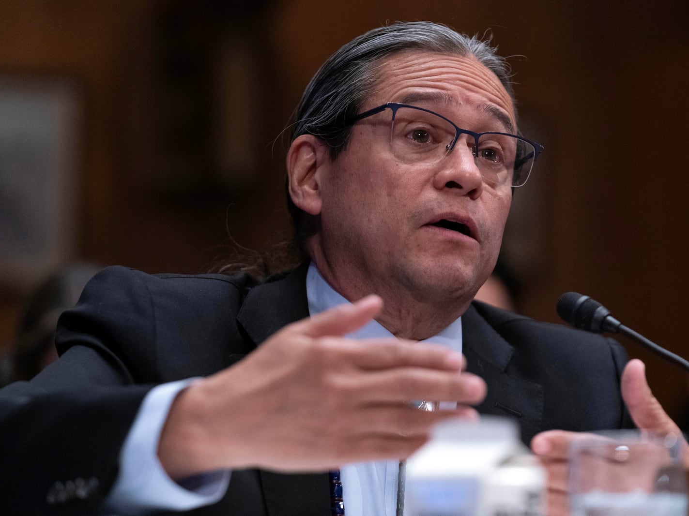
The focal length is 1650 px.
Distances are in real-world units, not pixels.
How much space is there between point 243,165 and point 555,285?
2459 mm

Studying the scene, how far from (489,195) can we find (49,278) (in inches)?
111

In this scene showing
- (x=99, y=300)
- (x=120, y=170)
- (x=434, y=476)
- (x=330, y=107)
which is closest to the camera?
(x=434, y=476)

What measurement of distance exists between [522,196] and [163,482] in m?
8.23

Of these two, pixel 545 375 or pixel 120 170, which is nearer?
pixel 545 375

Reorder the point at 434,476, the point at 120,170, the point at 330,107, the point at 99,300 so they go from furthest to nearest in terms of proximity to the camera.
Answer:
the point at 120,170 → the point at 330,107 → the point at 99,300 → the point at 434,476

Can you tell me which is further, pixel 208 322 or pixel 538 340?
pixel 538 340

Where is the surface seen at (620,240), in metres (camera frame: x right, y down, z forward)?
(1.76, -0.11, 10.52)

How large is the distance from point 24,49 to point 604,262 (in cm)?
391

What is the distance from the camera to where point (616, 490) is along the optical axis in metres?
1.90

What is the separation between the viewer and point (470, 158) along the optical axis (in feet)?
11.3

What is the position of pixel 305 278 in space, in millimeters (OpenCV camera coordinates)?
(-90, 47, 3803)

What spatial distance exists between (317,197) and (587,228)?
22.7 feet

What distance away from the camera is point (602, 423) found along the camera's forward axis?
3.87m

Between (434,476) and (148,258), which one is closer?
(434,476)

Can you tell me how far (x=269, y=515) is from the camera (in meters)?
2.91

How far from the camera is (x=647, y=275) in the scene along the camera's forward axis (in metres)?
10.4

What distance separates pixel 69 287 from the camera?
5.84m

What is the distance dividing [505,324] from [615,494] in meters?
2.29

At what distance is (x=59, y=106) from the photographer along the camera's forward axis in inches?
355

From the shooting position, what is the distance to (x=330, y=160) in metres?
3.76

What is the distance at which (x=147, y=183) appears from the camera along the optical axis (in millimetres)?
9099

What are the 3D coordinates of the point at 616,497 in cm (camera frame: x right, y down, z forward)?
(31, 28, 189)
